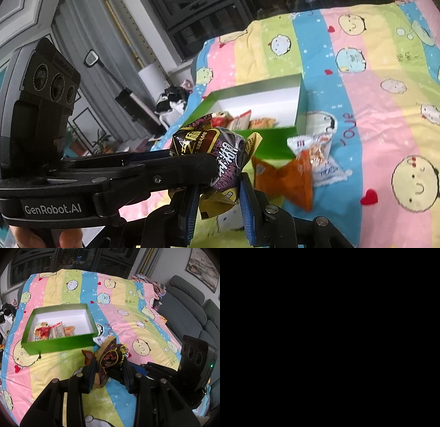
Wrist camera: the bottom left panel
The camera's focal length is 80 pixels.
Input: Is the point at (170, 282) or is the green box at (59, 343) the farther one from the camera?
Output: The point at (170, 282).
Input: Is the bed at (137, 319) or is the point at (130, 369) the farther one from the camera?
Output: The bed at (137, 319).
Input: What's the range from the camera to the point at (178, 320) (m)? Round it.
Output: Around 0.65m.
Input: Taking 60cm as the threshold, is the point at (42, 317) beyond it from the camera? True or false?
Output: False.
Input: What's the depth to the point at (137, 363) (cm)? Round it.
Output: Around 31cm.
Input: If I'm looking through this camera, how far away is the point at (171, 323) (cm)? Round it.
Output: Around 70cm.
